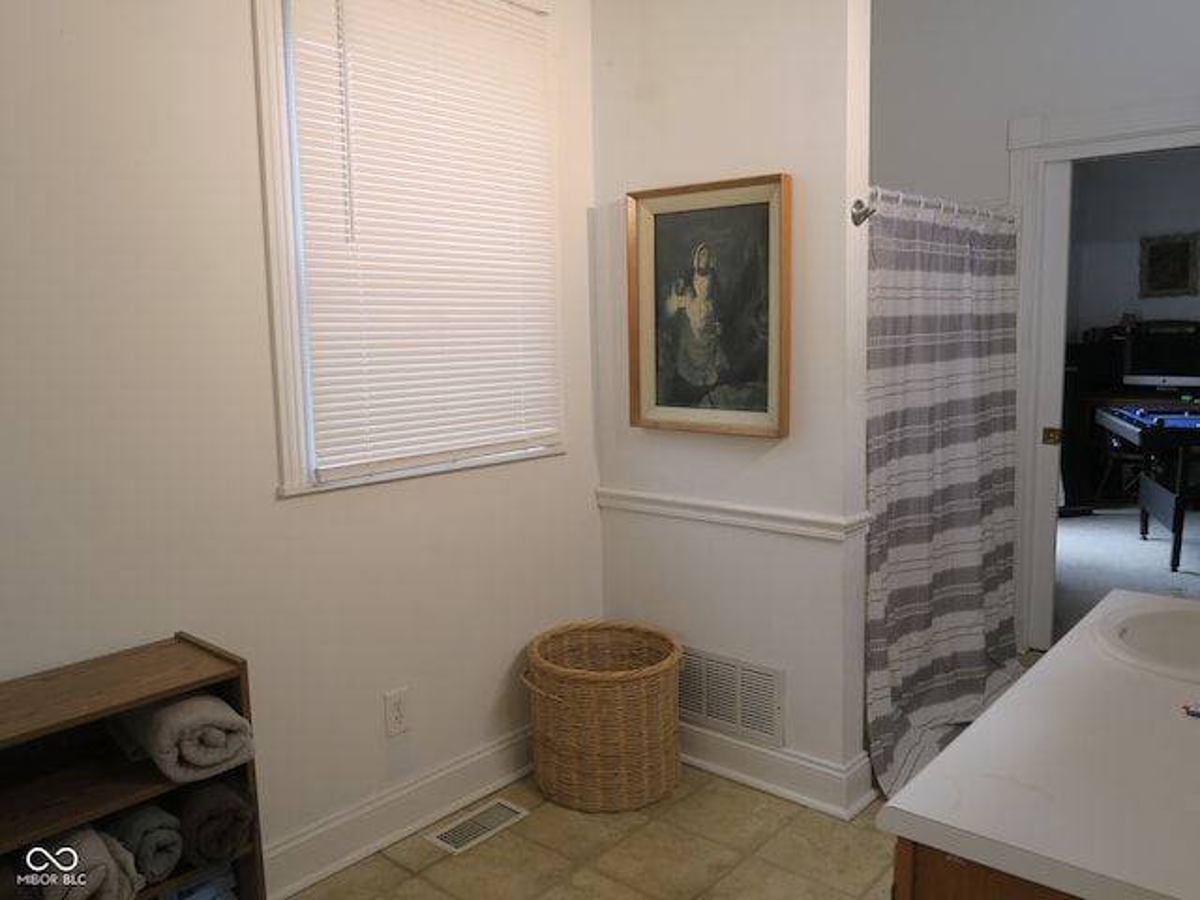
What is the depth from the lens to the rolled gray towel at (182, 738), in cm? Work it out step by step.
Edges: (124, 750), (249, 721)
Physical span across the view ≈ 23.2 cm
Apparent span = sqrt((249 - 124)^2 + (750 - 721)^2) = 128 px
Focal length ≈ 940 px
Distance from the camera = focal length * physical span / apparent span = 940 * 23.2 / 128 = 170.4 cm
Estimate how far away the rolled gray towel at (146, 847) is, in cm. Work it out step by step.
Edges: (123, 812), (169, 876)
Physical span across the view ≈ 14.0 cm
Apparent span = sqrt((169 - 123)^2 + (876 - 812)^2) = 79 px
Distance from the camera = focal length * physical span / apparent span = 940 * 14.0 / 79 = 166.6 cm
